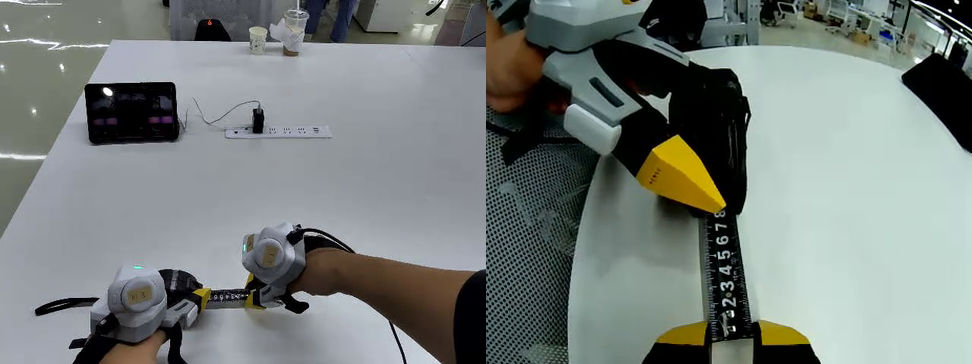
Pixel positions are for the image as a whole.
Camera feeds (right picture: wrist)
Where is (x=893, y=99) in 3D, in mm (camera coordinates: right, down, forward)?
(275, -153, 283)

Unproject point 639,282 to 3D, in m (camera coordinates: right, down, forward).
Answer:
(-0.063, 0.069, 0.135)

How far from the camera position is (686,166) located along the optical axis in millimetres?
119

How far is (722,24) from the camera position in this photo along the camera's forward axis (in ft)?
2.48

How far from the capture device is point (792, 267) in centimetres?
13.8

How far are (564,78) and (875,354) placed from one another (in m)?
0.26

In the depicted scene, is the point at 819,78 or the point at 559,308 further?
the point at 819,78

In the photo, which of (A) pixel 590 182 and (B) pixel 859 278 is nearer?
(B) pixel 859 278

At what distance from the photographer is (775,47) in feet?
1.31

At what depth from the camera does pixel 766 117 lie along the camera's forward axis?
23.5 cm

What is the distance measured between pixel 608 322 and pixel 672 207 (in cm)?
10.3

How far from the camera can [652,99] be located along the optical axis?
0.29m

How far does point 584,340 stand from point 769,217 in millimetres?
171

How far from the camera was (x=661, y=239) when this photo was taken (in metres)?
0.15

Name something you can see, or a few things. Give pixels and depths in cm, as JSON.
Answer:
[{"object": "short drawn-out blade", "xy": [722, 260], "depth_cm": 11.9}]

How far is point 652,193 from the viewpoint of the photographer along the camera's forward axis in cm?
18.2

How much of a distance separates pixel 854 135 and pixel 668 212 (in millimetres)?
208

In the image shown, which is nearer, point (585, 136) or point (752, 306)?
point (585, 136)
